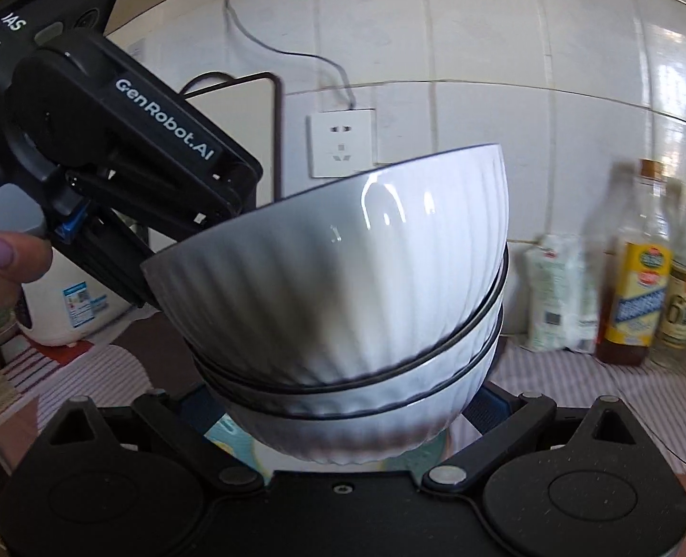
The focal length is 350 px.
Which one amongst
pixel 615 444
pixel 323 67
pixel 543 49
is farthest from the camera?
pixel 323 67

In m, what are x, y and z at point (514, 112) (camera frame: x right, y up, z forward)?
(0.204, 0.201, 0.354)

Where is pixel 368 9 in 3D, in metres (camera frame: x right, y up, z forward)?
(0.032, 0.348, 0.358)

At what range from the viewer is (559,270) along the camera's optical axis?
374mm

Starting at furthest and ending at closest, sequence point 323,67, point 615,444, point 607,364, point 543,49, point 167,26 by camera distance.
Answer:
point 167,26, point 323,67, point 607,364, point 543,49, point 615,444

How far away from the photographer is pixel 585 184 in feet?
1.154

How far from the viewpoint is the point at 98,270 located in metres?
0.150

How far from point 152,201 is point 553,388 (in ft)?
1.309

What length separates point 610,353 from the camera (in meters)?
0.343

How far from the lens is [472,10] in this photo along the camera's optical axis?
0.318m

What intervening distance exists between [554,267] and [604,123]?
198 millimetres

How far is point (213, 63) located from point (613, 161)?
22.85 inches

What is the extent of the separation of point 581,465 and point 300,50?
0.511m

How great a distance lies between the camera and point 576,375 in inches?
13.37

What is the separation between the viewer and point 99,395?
348 mm

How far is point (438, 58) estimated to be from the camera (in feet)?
1.184

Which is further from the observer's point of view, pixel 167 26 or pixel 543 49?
pixel 167 26

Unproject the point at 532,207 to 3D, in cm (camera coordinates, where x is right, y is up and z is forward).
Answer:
(23.6, 9.0, 38.9)

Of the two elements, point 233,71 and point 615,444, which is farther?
point 233,71

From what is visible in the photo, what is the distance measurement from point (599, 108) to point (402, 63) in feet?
0.827

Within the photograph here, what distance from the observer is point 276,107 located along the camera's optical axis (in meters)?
0.435

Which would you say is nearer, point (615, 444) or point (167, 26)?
point (615, 444)

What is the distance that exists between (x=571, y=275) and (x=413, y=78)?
0.311 meters
